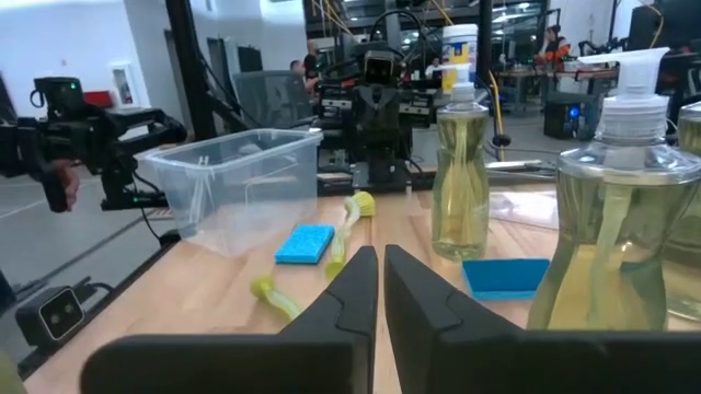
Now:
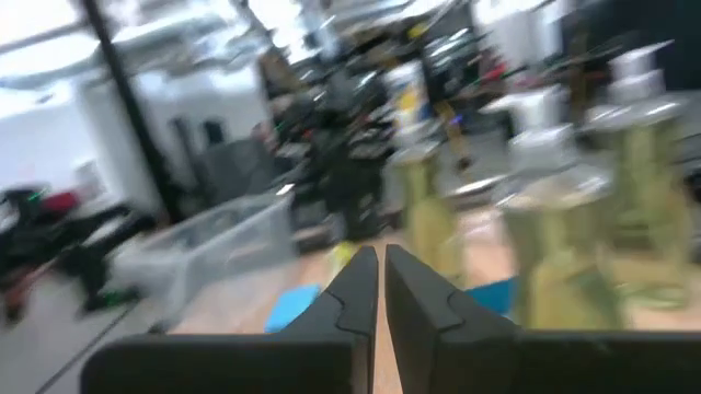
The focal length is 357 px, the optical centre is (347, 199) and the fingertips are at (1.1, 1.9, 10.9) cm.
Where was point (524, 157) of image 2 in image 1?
[611, 121]
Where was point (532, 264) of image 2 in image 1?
[575, 243]
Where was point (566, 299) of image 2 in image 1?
[606, 286]
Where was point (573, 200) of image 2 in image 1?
[655, 179]
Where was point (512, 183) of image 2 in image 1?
[586, 149]
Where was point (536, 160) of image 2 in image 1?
[624, 127]
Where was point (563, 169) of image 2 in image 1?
[653, 143]
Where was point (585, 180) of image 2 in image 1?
[677, 158]
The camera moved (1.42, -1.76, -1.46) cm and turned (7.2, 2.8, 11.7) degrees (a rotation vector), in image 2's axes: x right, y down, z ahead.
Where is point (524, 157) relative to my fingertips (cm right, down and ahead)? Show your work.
Same point in image 1: (611, 121)
Lens distortion: small
Without the rotation = (611, 121) rotated by (-7.2, -2.8, -11.7) degrees = (563, 122)
Parallax in x = 563 − 524 = 39 px
Pixels from centre = 563 − 347 = 216 px
Depth = (focal length × move right − pixels from centre × move ahead) / parallax = (357 × 1.42 − 216 × (-1.46)) / 39 = (506.94 − (-315.36)) / 39 = 822.3 / 39 = 21.1 cm
Right of the camera = (x − centre x) × depth / focal length = (524 − 347) × 21.1 / 357 = 10.5 cm
Down from the camera = (y − centre y) × depth / focal length = (157 − 199) × 21.1 / 357 = -2.5 cm
Offset = (right, down, depth) − fingertips = (10.5, -2.5, 21.1) − (1.1, 1.9, 10.9) = (9.4, -4.4, 10.2) cm
Would the fingertips close on that exact spot? no
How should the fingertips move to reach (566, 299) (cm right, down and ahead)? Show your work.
Same point in image 1: (606, 286)
Lens distortion: small
Without the rotation = (606, 286) rotated by (-7.2, -2.8, -11.7) degrees = (604, 278)
Parallax in x = 604 − 566 = 38 px
Pixels from centre = 604 − 347 = 257 px
Depth = (focal length × move right − pixels from centre × move ahead) / parallax = (357 × 1.42 − 257 × (-1.46)) / 38 = (506.94 − (-375.22)) / 38 = 882.16 / 38 = 23.2 cm
Right of the camera ≈ 14.4 cm
Down from the camera ≈ 6.6 cm
Offset = (right, down, depth) − fingertips = (14.4, 6.6, 23.2) − (1.1, 1.9, 10.9) = (13.3, 4.7, 12.3) cm
Would the fingertips close on that exact spot? no
